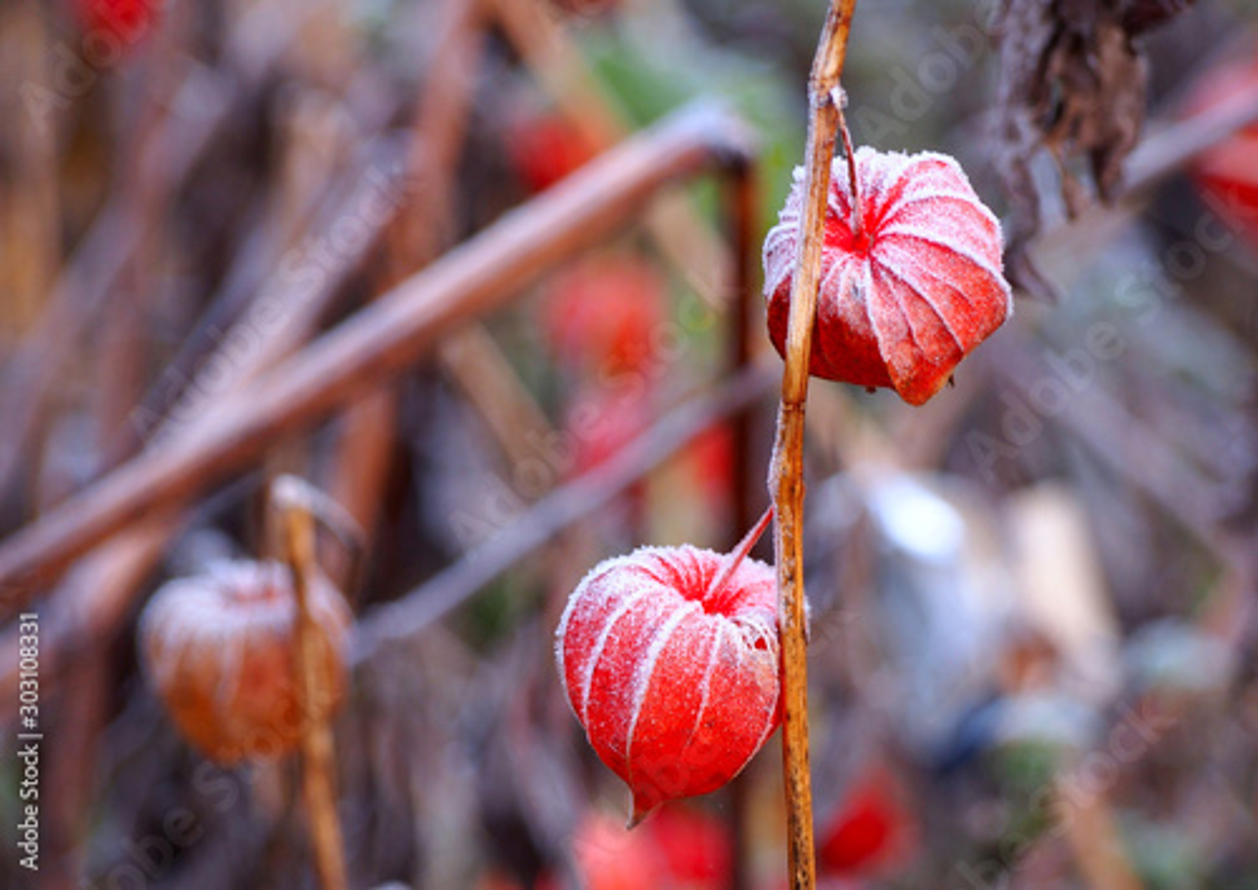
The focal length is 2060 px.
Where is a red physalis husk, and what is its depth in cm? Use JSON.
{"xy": [673, 667], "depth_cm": 35.9}
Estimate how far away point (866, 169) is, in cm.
37.0
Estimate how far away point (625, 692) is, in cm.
36.2
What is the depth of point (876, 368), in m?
0.35
